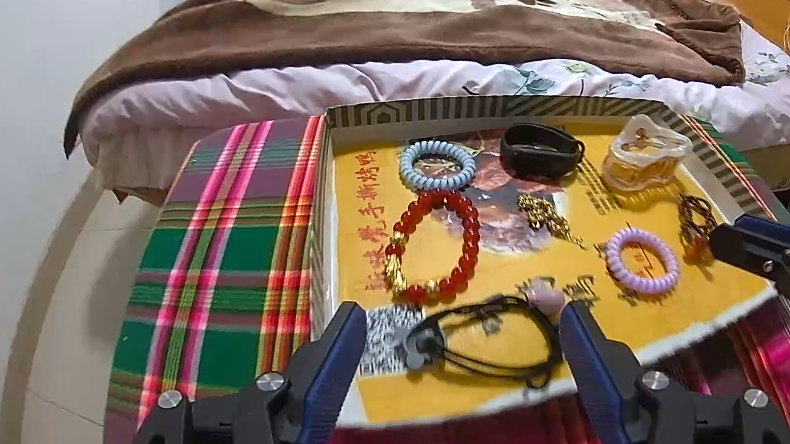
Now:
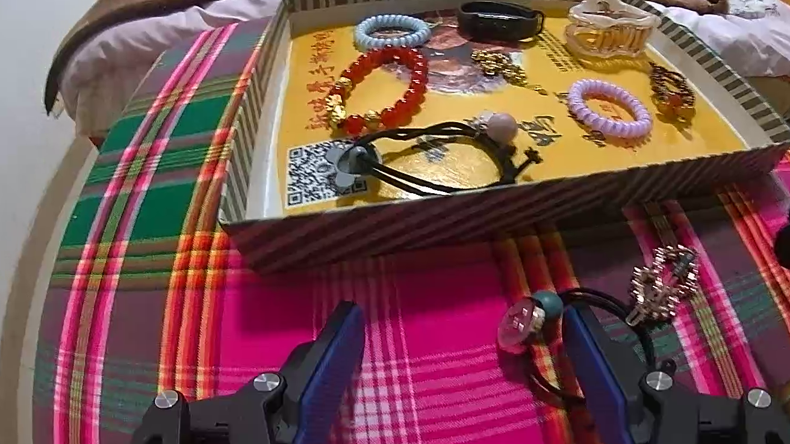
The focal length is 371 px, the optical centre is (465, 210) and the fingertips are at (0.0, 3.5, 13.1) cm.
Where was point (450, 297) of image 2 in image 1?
out of view
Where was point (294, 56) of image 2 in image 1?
[339, 183]
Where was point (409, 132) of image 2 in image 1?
[469, 308]
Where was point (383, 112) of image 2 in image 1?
[442, 283]
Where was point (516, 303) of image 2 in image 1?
out of view
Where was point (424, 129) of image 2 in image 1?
[481, 303]
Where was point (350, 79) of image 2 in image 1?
[404, 232]
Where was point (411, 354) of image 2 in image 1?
out of view
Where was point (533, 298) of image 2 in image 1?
out of view
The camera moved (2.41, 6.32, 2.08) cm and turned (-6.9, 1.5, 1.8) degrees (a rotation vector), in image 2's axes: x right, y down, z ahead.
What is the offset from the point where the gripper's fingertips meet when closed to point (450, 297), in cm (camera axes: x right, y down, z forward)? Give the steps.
Match in image 1: out of view, so can't triangulate
Depth by eye ≈ 13.1 cm
Right of the camera = (x − centre x) × depth / focal length = (450 − 465) × 13.1 / 371 = -0.5 cm
Down from the camera = (y − centre y) × depth / focal length = (297 − 210) × 13.1 / 371 = 3.1 cm
From the fingertips = (right, down, depth) − fingertips = (-0.5, 3.1, 13.1) − (0.0, 3.5, 13.1) = (-0.5, -0.4, 0.0) cm
Would closing now pinch that exact spot? yes
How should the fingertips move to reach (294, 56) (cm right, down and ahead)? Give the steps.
Match in image 1: (339, 183)
Lens distortion: too large to triangulate
Depth by eye ≈ 22.4 cm
Right of the camera ≈ -12.0 cm
Down from the camera ≈ -10.8 cm
From the fingertips = (right, down, depth) − fingertips = (-12.0, -10.8, 22.4) − (0.0, 3.5, 13.1) = (-12.0, -14.3, 9.3) cm
Would closing now pinch that exact spot? no
